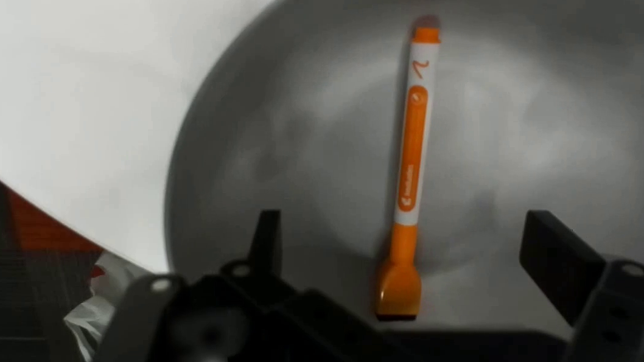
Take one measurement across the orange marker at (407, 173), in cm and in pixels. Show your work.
True size ≈ 11.8 cm
Edges: (396, 319), (419, 19)
Apparent size = √((419 - 396)² + (319 - 19)²) = 301 px
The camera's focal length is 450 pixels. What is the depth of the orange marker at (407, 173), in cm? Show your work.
Depth = focal length · true size / apparent size = 450 · 11.8 / 301 = 17.6 cm
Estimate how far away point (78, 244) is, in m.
1.056
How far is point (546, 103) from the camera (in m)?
0.172
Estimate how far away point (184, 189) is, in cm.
12.7
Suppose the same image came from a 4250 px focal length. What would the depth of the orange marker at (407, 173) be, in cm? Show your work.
Depth = focal length · true size / apparent size = 4250 · 11.8 / 301 = 166.6 cm
